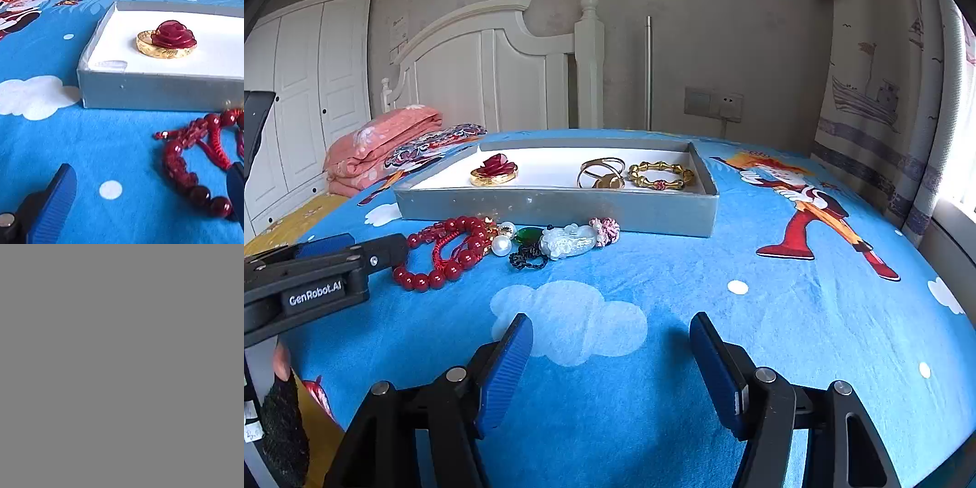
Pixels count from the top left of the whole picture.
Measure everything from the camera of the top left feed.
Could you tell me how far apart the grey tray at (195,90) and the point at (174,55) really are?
7.9 cm.
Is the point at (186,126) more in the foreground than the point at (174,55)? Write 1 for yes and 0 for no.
1
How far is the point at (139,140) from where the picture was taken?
16.8 cm.
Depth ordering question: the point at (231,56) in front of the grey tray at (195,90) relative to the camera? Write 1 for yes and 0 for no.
0
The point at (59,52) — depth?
26.7 cm.
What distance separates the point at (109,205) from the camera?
13.4 cm.
